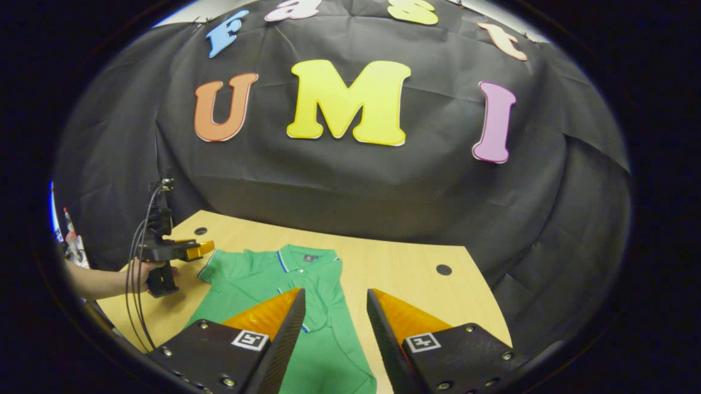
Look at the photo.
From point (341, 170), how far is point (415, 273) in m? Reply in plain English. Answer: Taking depth into account, point (341, 170) and point (415, 273) are 0.405 m apart.
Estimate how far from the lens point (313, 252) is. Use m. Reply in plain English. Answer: In this image, the depth of point (313, 252) is roughly 0.552 m.
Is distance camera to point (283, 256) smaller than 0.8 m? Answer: yes
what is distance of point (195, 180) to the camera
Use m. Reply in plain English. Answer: The camera sees point (195, 180) at a depth of 0.612 m.
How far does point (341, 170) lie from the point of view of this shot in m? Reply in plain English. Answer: As far as I can tell, point (341, 170) is 0.581 m from the camera.
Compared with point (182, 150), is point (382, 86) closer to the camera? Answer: yes
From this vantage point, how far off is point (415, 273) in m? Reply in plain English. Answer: The camera is separated from point (415, 273) by 0.489 m.
